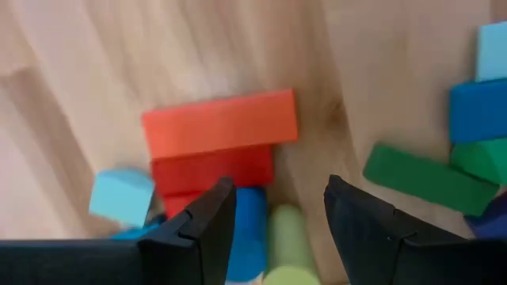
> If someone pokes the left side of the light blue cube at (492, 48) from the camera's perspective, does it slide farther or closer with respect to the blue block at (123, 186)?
farther
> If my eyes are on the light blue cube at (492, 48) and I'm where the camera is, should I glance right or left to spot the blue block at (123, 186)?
left
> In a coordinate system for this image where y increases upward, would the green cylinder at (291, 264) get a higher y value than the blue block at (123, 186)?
no
